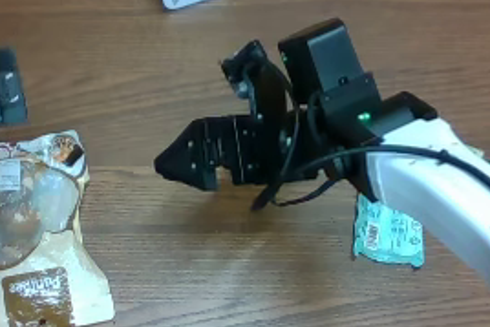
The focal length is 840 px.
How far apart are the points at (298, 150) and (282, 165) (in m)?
0.022
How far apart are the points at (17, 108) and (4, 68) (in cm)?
3.7
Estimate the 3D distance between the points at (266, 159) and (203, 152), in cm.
5.9
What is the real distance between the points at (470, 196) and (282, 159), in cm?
24.0
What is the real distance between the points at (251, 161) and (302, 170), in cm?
4.8
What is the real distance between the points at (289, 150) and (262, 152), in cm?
3.0
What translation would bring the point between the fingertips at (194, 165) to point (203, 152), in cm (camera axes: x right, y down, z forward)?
0.8, -0.9, -10.2
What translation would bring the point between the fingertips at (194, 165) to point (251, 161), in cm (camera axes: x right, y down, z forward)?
5.2, -0.1, -9.0
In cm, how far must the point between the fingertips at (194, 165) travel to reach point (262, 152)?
11.1
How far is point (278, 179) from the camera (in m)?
0.798
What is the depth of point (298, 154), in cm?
74.8
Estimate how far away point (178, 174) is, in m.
0.800
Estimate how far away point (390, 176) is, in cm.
60.9
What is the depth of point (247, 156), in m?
0.766
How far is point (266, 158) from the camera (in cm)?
76.7
